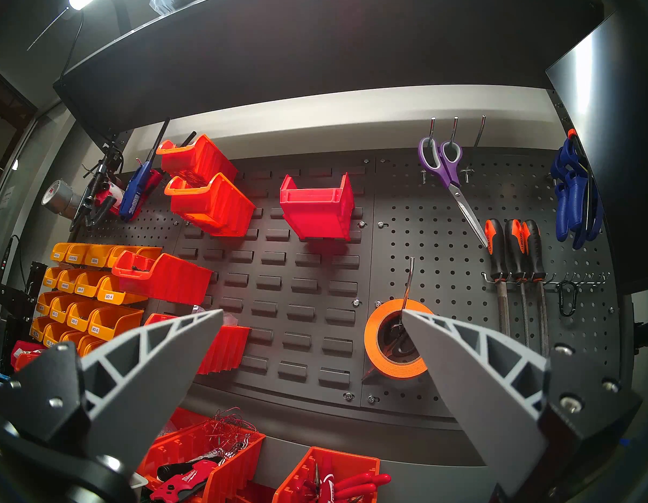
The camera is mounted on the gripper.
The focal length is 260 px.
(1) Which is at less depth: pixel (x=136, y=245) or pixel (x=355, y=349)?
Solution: Pixel (x=355, y=349).
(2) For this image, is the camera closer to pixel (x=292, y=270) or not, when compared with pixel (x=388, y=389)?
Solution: Nope.
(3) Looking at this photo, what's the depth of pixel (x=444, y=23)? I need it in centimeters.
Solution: 42.2 cm.
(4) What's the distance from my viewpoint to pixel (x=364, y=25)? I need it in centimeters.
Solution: 45.4 cm.
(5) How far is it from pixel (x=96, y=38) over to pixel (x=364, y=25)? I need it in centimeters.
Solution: 112.8 cm.
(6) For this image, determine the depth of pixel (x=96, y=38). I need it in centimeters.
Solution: 74.5 cm.
